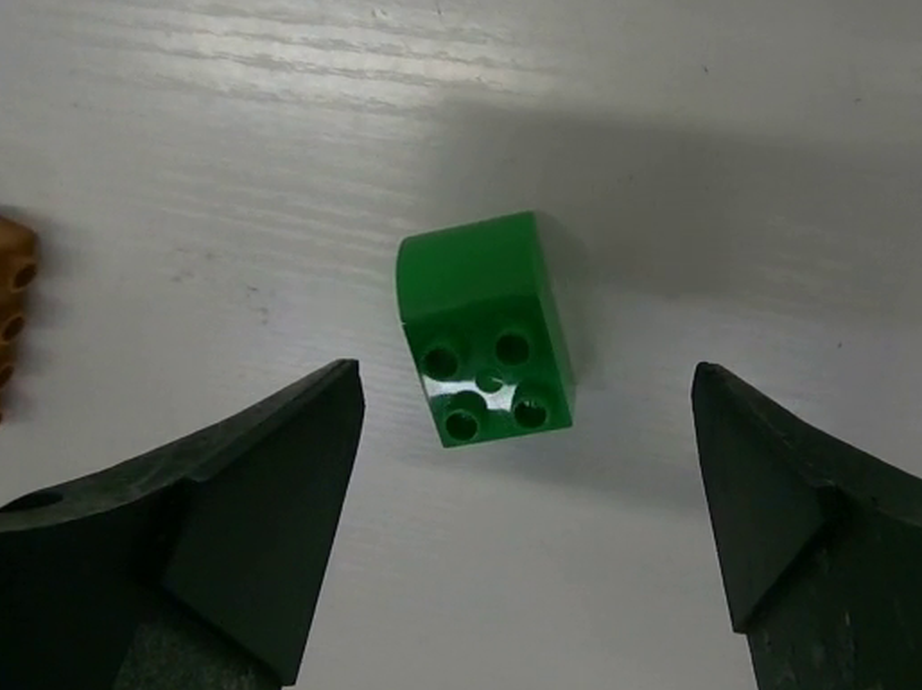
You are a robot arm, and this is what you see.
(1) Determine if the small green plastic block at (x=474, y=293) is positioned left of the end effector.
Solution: Yes
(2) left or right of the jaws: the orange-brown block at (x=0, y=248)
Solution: Left, I think.
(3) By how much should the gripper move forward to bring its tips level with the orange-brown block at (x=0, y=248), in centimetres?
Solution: I'd say 3.0 cm.
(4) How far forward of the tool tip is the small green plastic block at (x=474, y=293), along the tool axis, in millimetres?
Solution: 15 mm from the fingertips.
